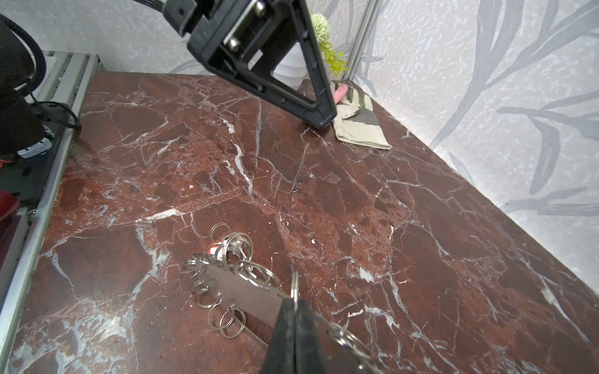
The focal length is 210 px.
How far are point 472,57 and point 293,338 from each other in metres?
0.649

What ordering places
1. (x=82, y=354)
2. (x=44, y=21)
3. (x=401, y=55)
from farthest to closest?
(x=401, y=55)
(x=44, y=21)
(x=82, y=354)

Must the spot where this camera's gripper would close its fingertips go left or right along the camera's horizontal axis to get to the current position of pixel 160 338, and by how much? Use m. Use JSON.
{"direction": "left", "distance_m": 0.118}

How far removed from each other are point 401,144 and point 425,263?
305 mm

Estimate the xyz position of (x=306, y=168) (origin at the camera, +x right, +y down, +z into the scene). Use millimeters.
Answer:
(27, -35, 388)

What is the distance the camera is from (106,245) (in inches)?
9.16

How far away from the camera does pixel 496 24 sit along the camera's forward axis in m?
0.427

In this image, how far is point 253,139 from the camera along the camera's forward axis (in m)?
0.407

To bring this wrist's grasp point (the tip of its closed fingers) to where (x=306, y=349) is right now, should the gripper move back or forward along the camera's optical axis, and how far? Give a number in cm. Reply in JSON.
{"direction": "back", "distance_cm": 2.9}

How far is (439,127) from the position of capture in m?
0.549

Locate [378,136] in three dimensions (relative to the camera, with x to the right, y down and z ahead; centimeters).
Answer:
(20.8, -11.8, 50.7)

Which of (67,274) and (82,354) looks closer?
(82,354)

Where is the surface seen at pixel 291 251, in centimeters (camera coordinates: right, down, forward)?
(0.0, 7.7, 27.4)

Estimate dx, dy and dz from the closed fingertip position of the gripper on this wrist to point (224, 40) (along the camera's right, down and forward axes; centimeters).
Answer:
(-3.5, -12.6, 2.1)

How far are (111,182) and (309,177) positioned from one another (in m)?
0.288

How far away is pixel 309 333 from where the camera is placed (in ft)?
0.234

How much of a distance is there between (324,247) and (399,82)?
1.879 feet

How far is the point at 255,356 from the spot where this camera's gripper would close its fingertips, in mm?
147

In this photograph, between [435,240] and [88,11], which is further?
[88,11]

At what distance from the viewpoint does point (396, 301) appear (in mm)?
262

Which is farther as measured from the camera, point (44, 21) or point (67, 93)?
point (44, 21)

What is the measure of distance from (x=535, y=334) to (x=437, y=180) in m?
0.262

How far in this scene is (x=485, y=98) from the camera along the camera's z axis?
0.459 meters

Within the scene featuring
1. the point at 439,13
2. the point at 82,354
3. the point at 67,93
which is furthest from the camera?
the point at 439,13

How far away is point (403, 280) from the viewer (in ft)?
0.927

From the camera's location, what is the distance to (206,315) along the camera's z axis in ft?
0.692

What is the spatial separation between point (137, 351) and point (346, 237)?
257 millimetres
